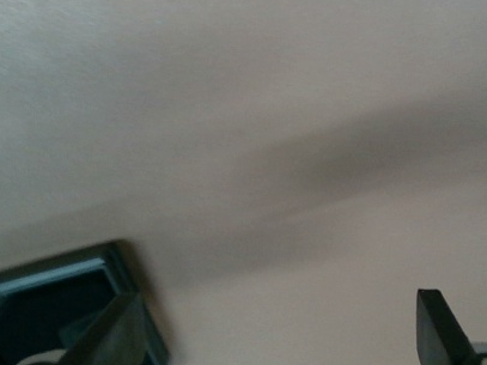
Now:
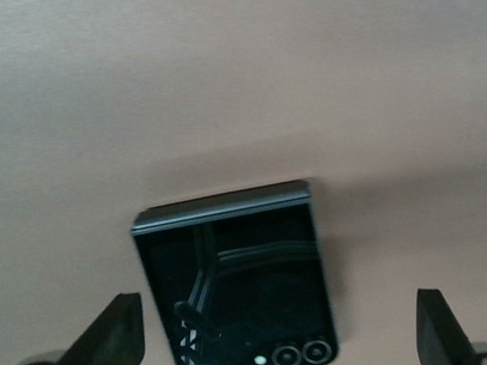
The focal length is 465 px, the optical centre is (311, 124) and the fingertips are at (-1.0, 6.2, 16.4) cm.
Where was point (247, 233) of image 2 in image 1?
[57, 298]
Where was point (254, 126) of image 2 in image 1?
[56, 203]
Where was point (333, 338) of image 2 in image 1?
out of view
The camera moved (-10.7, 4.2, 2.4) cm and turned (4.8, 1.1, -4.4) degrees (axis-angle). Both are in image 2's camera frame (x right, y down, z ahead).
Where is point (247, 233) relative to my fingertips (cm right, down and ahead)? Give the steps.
In image 1: (57, 298)
Lens distortion: small
Without the rotation = (57, 298) rotated by (-4.8, -1.1, 4.4) degrees = (21, 325)
Disparity in x = 21 - 247 = -226 px
Pixels from centre = 21 - 311 = -290 px
Depth = (focal length * move right - pixels from centre * move ahead) / disparity = (465 * (-10.7) - (-290) * 2.4) / (-226) = (-4975.5 - (-696)) / (-226) = -4279.5 / (-226) = 18.9 cm
Right of the camera = (x - centre x) * depth / focal length = (247 - 311) * 18.9 / 465 = -2.6 cm
Down from the camera = (y - centre y) * depth / focal length = (233 - 124) * 18.9 / 465 = 4.4 cm
From the fingertips = (right, down, depth) - fingertips = (-2.6, 4.4, 18.9) - (-1.0, 6.2, 16.4) = (-1.6, -1.8, 2.5) cm
Between the fingers? no
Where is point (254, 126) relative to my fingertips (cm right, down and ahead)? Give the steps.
In image 1: (56, 203)
Lens distortion: small
Without the rotation = (56, 203) rotated by (-4.8, -1.1, 4.4) degrees = (33, 224)
Disparity in x = 33 - 254 = -221 px
Pixels from centre = 33 - 311 = -278 px
Depth = (focal length * move right - pixels from centre * move ahead) / disparity = (465 * (-10.7) - (-278) * 2.4) / (-221) = (-4975.5 - (-667.2)) / (-221) = -4308.3 / (-221) = 19.5 cm
Right of the camera = (x - centre x) * depth / focal length = (254 - 311) * 19.5 / 465 = -2.4 cm
Down from the camera = (y - centre y) * depth / focal length = (126 - 124) * 19.5 / 465 = 0.1 cm
From the fingertips = (right, down, depth) - fingertips = (-2.4, 0.1, 19.5) - (-1.0, 6.2, 16.4) = (-1.4, -6.1, 3.1) cm
Between the fingers? no
